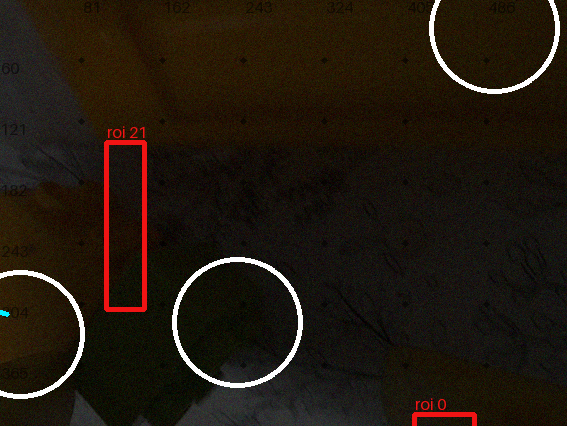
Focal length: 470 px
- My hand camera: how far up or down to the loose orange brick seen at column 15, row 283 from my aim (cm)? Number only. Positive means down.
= -1.4
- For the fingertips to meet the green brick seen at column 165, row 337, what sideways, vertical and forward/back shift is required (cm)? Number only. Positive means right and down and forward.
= [-1.2, -1.0, -0.1]
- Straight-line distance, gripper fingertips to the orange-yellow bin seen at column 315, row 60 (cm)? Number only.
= 6.2
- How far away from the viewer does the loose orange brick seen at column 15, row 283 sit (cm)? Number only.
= 9.6
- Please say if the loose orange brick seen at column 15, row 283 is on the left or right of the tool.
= left
